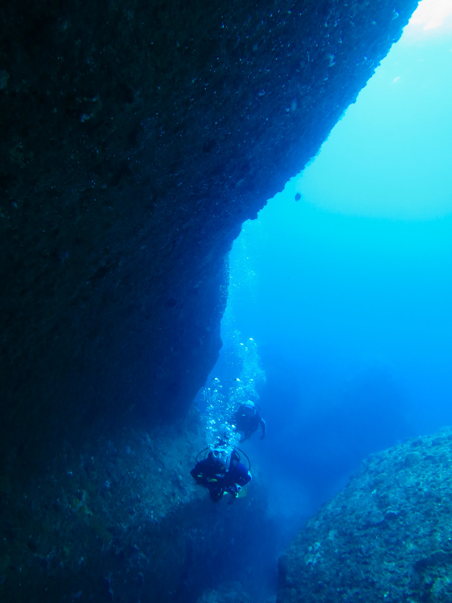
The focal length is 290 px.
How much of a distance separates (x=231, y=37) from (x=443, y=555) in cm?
754

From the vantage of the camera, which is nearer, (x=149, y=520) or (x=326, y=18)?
(x=326, y=18)

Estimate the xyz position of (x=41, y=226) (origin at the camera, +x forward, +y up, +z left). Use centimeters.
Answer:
(231, 60, 146)

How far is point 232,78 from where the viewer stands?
8.39 ft

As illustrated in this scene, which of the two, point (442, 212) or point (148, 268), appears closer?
point (148, 268)

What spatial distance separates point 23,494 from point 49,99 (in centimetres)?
397

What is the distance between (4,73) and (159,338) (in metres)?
4.32

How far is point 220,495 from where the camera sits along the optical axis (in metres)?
5.07

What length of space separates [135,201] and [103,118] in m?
0.79

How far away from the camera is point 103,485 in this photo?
441 centimetres

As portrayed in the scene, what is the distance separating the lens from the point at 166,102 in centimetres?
229

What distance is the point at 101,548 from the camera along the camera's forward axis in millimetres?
4055

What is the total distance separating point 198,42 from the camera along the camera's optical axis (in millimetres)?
2121

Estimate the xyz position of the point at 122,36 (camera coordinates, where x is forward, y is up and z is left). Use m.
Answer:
(1.85, 1.68, 0.66)

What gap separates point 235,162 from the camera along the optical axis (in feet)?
12.0

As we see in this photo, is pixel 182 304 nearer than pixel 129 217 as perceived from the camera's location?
No

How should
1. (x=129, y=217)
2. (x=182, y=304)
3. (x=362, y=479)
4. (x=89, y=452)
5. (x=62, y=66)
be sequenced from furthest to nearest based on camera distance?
(x=362, y=479) → (x=182, y=304) → (x=89, y=452) → (x=129, y=217) → (x=62, y=66)

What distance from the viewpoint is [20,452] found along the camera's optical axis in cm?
333

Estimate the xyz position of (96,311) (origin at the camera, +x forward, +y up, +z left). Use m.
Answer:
(3.53, -0.12, 1.57)

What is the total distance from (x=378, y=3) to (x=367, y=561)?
8786 mm

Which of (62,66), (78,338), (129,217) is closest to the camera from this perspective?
(62,66)

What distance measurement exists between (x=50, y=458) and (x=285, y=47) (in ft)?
17.6

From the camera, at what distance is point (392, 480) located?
7.62 meters
